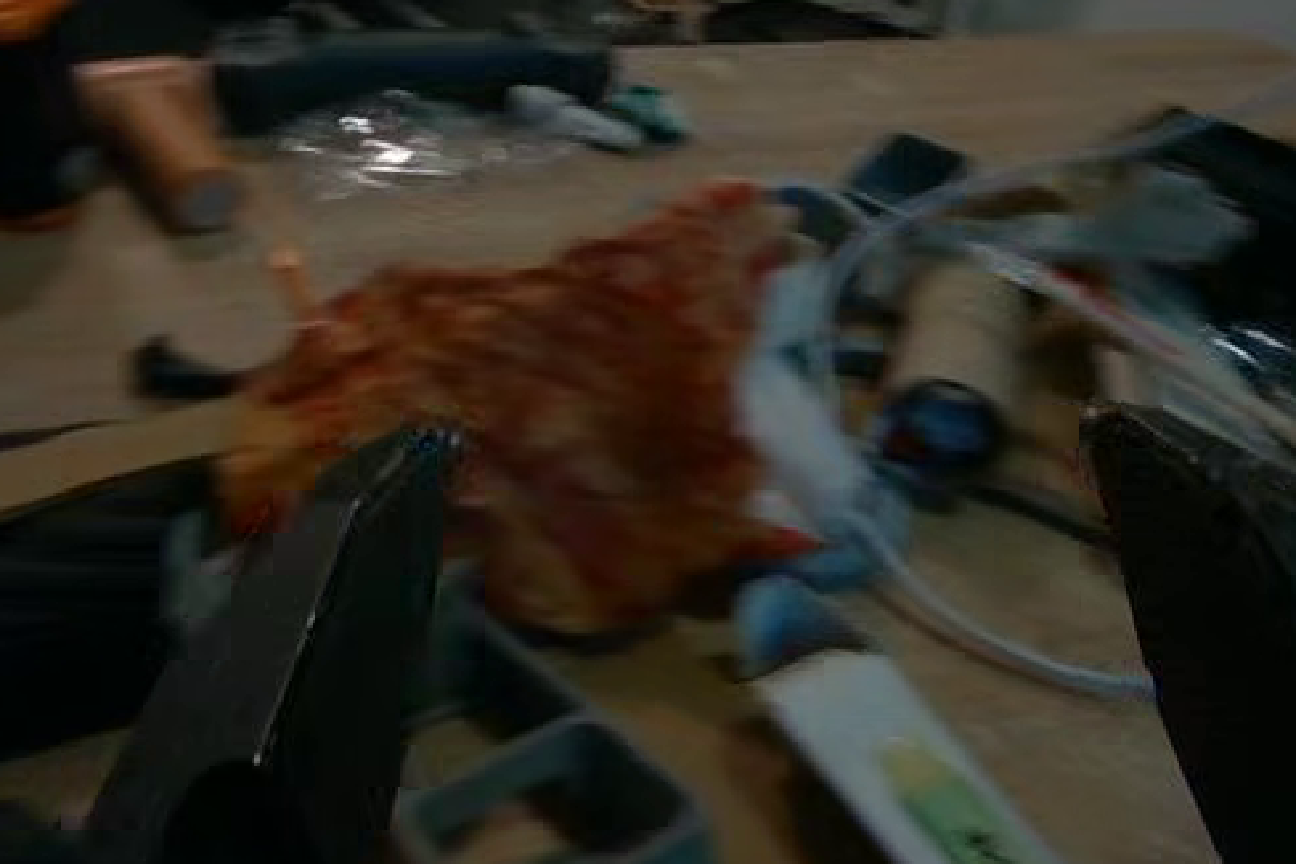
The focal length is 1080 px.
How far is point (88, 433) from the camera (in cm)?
29.8
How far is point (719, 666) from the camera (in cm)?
26.8
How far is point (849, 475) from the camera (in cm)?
30.1
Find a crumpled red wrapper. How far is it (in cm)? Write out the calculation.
Location: (552, 412)
Endpoints: (477, 268), (570, 633)
Size in the image = √((570 - 477)² + (633 - 268)²) = 377 px
Real size ≈ 10.2 cm
Distance from the camera = focal length · real size / size in the image = 1080 · 10.2 / 377 = 29.2 cm
